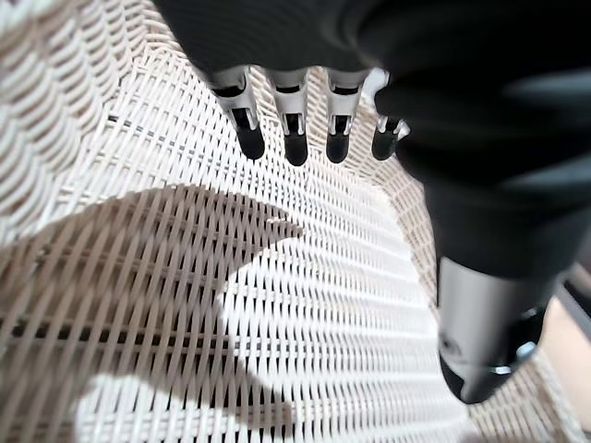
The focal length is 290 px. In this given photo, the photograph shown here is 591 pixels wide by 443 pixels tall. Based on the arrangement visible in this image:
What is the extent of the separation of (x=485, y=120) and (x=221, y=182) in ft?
0.564

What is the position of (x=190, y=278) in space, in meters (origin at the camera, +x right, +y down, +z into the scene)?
(-0.057, 0.021, 0.149)

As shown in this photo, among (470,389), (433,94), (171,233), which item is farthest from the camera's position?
(171,233)

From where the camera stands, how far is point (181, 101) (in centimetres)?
20.4

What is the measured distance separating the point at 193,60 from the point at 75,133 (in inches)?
3.79

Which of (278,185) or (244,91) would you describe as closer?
(244,91)

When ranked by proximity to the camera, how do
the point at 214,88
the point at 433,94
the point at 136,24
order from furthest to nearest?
the point at 136,24, the point at 214,88, the point at 433,94

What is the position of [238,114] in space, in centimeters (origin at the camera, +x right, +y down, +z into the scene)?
(-2.7, -5.2, 12.3)

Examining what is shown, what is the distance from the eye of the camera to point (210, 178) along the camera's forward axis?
0.624ft

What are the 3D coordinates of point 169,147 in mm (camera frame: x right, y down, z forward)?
(-82, -56, 180)

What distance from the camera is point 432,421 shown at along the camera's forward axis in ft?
0.714

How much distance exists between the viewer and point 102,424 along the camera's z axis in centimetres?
10.1

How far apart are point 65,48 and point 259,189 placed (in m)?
0.125

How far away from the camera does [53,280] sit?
0.111 m

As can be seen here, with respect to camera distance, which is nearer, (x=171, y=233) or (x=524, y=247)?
(x=524, y=247)

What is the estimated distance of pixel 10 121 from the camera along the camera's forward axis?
9.6 cm

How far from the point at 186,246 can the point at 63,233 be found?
5.2 cm

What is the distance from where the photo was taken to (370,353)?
0.695ft

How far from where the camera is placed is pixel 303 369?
6.72 inches

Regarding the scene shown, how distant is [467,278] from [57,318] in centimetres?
13.5

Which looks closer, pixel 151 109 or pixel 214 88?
pixel 214 88

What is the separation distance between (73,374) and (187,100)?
0.599 ft

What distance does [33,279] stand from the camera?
10.7cm
